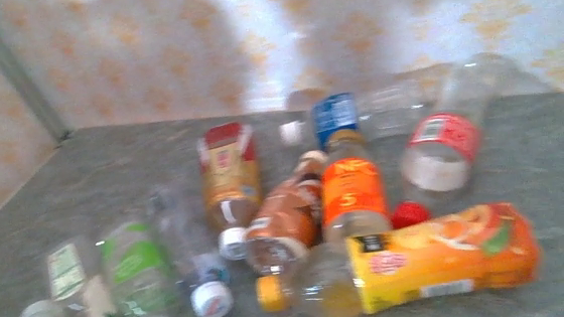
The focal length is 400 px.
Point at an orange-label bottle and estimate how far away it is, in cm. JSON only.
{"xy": [353, 186], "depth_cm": 35.4}
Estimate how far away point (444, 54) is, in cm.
46.4
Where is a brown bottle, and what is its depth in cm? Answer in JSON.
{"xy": [283, 231], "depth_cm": 34.1}
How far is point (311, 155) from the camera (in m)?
0.447
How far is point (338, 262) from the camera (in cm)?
30.0
